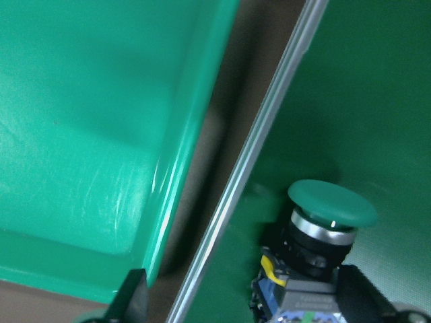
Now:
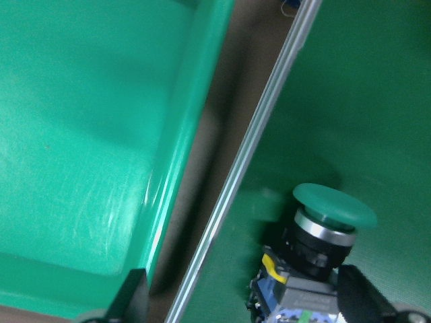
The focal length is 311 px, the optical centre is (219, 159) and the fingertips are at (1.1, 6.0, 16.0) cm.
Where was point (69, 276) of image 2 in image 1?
[78, 255]
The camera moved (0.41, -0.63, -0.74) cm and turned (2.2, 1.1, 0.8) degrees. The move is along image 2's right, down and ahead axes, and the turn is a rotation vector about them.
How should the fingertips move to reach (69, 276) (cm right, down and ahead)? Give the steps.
Match in image 1: (78, 255)
Lens distortion: small
Corrected for the turn = (78, 255) rotated by (-2.2, -1.1, -0.8) degrees = (70, 271)
Shift in y = 271 - 276 = -5 px, too small to triangulate
Estimated depth ≈ 21.9 cm
Right of the camera = (x - centre x) × depth / focal length = (69 - 219) × 21.9 / 311 = -10.6 cm
Down from the camera = (y - centre y) × depth / focal length = (276 - 159) × 21.9 / 311 = 8.2 cm
Offset = (right, down, depth) - fingertips = (-10.6, 8.2, 21.9) - (1.1, 6.0, 16.0) = (-11.7, 2.2, 5.9) cm
Would the fingertips close on that exact spot? no
